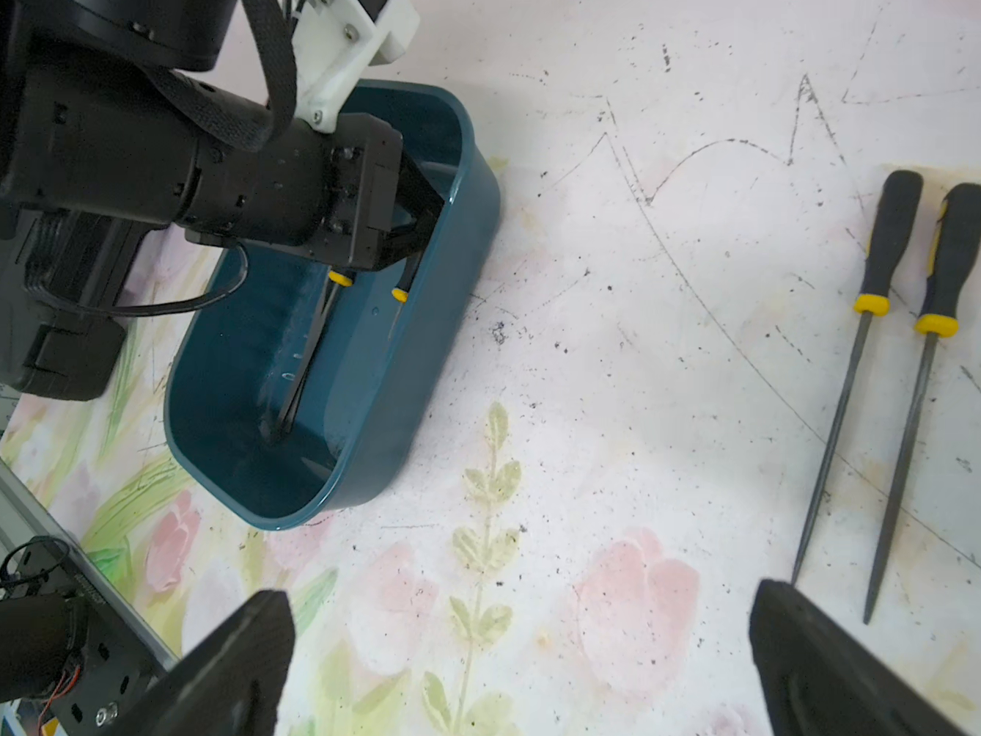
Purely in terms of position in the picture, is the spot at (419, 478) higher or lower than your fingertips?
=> higher
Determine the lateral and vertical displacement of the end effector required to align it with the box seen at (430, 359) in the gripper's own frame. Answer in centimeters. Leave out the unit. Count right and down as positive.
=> (-5.2, 5.4)
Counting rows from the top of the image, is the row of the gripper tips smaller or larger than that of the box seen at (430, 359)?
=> larger
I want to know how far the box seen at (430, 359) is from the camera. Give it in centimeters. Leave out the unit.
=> 28.8
